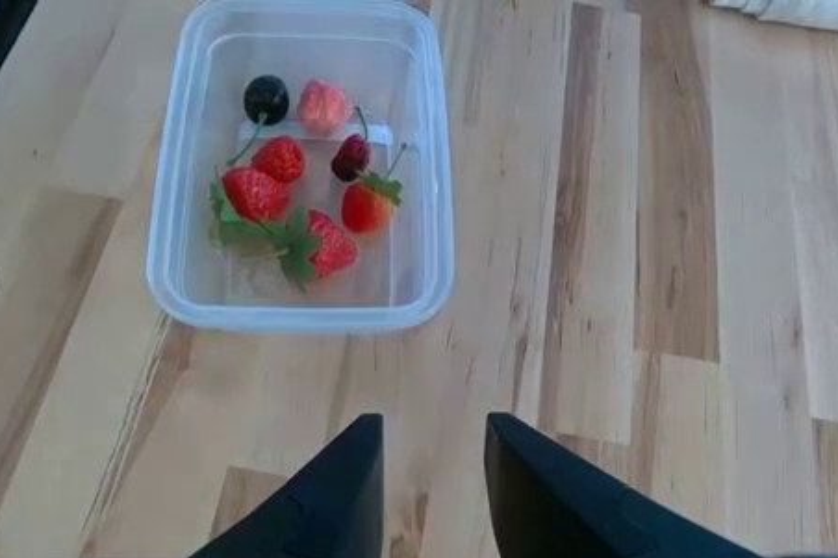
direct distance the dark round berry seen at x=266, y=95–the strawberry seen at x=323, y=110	32 mm
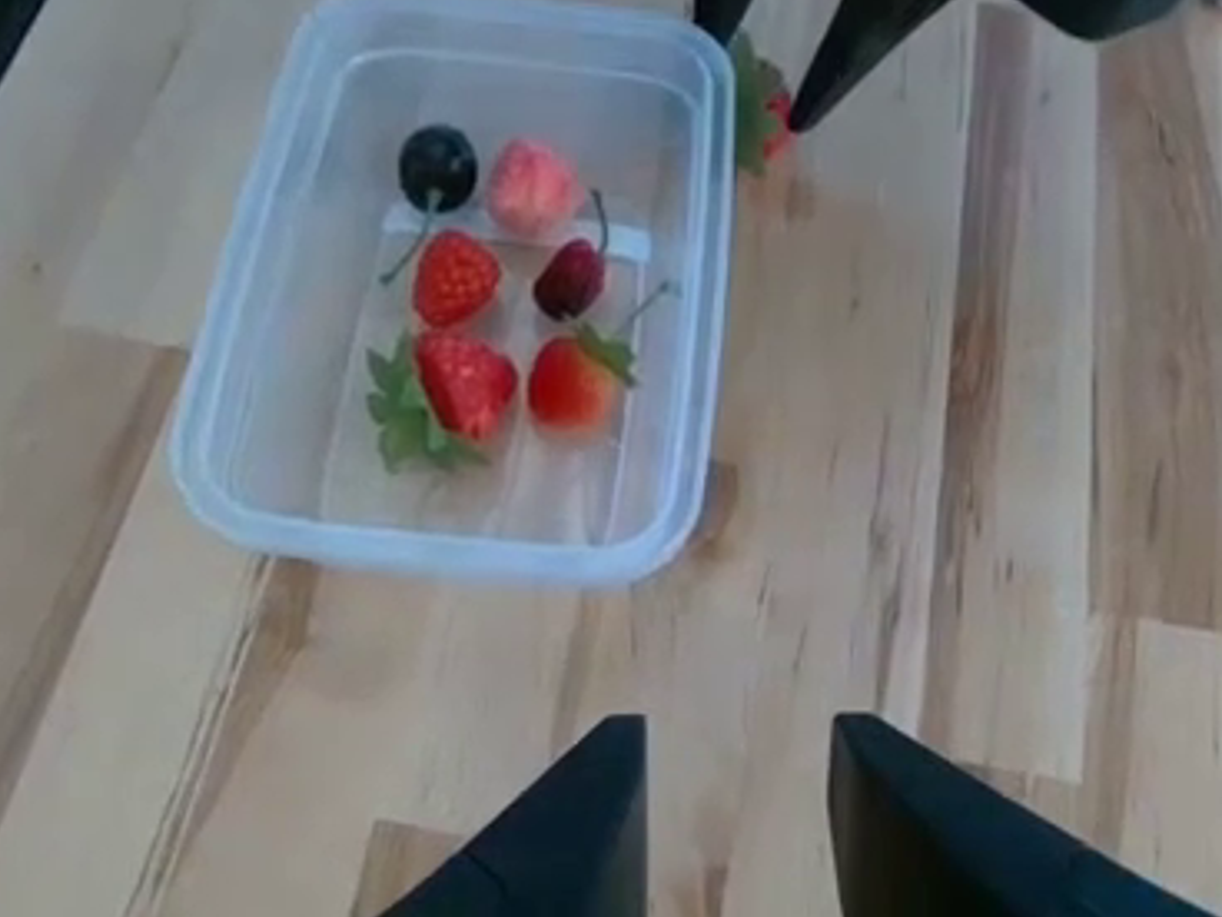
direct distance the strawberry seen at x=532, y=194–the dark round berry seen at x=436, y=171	30 mm
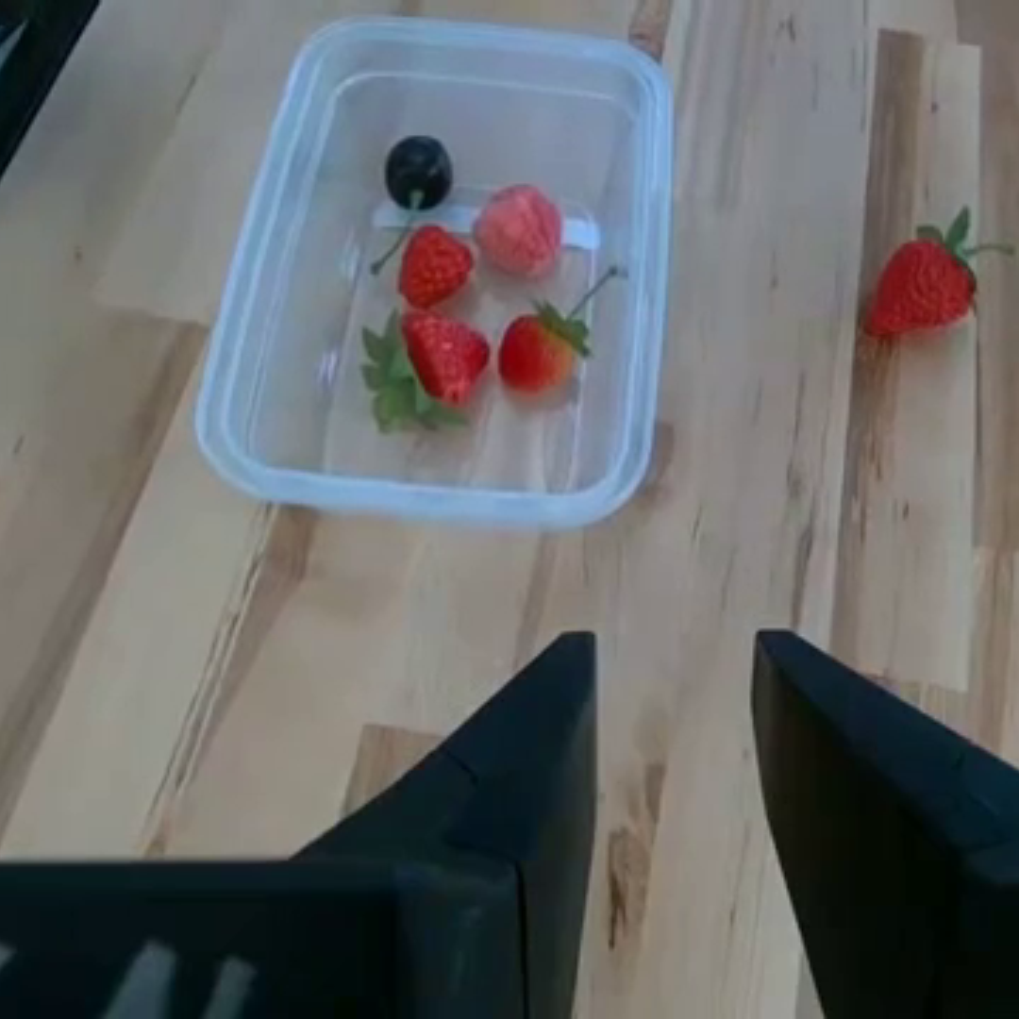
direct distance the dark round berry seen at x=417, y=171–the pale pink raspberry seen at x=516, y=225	44 mm
